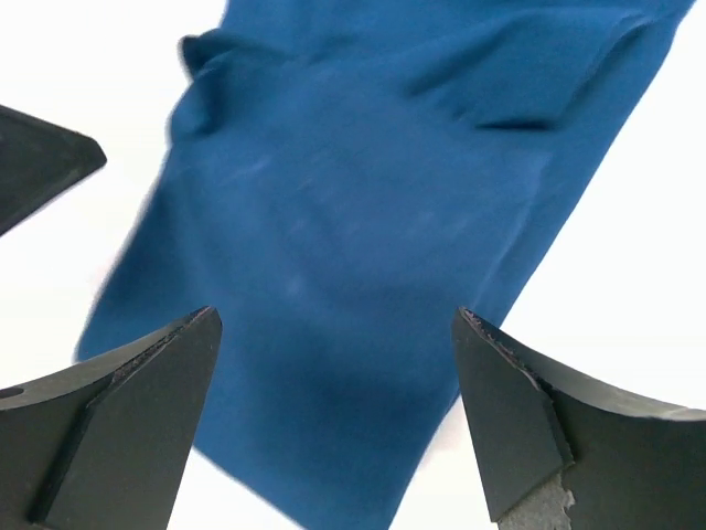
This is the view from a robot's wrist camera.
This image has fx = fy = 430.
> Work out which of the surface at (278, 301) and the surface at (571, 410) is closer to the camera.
the surface at (571, 410)
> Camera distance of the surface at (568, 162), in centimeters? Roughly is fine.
21 cm
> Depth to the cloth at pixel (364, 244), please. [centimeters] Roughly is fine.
23 cm
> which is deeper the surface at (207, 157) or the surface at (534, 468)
the surface at (207, 157)
